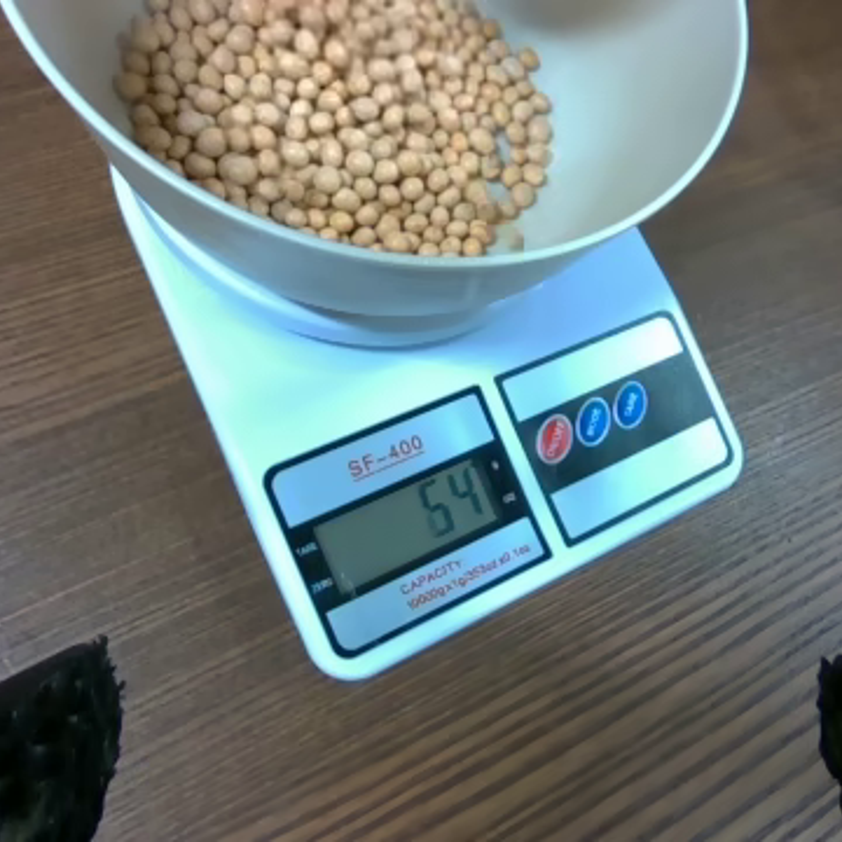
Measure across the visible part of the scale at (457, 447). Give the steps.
True size: about 14.9 cm
Opposite edges: (216, 435), (649, 251)
Size in the image = sqrt((649 - 216)^2 + (435 - 251)^2) = 470 px
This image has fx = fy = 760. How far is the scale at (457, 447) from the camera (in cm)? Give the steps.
Distance = focal length * true size / size in the image = 760 * 14.9 / 470 = 24.1 cm
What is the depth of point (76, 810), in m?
0.087
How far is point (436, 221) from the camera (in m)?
0.211
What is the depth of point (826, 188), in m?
0.316
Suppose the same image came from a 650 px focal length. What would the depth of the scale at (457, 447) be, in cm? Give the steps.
Distance = focal length * true size / size in the image = 650 * 14.9 / 470 = 20.6 cm
